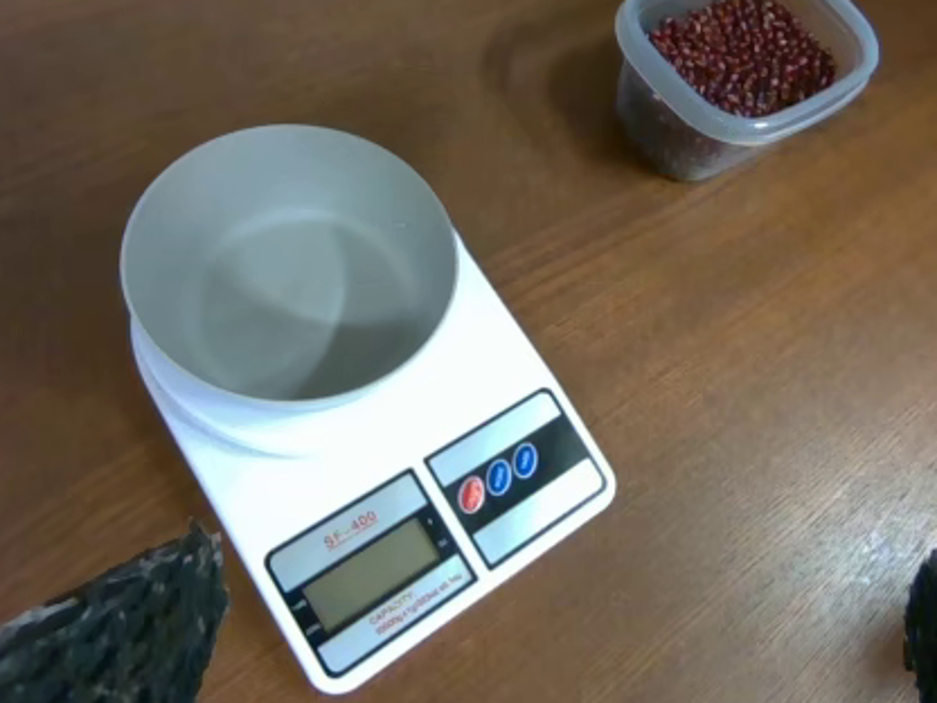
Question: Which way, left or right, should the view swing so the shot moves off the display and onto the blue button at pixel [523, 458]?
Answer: right

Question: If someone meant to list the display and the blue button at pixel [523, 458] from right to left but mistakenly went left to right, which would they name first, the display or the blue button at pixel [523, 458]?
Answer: the display

